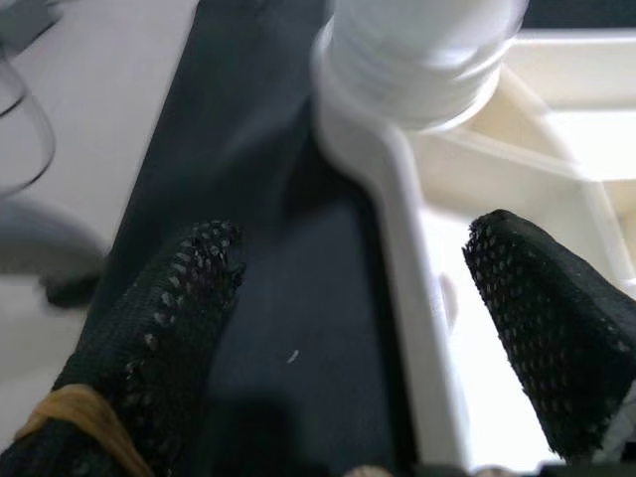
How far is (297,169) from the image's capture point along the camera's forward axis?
183mm

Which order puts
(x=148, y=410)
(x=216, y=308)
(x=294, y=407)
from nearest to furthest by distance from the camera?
(x=148, y=410) < (x=216, y=308) < (x=294, y=407)

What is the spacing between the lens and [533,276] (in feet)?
0.248

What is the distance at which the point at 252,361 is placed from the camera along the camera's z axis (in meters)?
0.141

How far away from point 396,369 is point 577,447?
0.260 feet

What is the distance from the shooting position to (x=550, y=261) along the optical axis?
0.073 meters

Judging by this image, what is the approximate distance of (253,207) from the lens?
0.566ft

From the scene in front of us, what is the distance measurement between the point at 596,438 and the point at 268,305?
0.354ft

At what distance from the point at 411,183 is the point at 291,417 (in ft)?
0.304

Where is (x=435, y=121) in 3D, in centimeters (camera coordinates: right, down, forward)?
(4.3, -4.2, 14.8)

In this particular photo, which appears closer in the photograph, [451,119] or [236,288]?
[236,288]

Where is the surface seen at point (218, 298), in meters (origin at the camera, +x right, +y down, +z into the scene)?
(-0.022, 0.014, 0.088)

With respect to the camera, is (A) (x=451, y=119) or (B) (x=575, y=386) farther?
(A) (x=451, y=119)

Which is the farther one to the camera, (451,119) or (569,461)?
(451,119)

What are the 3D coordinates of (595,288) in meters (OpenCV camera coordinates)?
(0.046, 0.009, 0.066)

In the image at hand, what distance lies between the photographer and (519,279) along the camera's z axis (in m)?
0.080

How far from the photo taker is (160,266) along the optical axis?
7.6 cm

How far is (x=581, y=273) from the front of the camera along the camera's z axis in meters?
0.070

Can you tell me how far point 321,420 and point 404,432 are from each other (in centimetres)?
2.7

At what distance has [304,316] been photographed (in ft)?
0.491

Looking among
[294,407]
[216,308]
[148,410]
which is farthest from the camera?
[294,407]

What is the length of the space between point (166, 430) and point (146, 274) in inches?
1.11
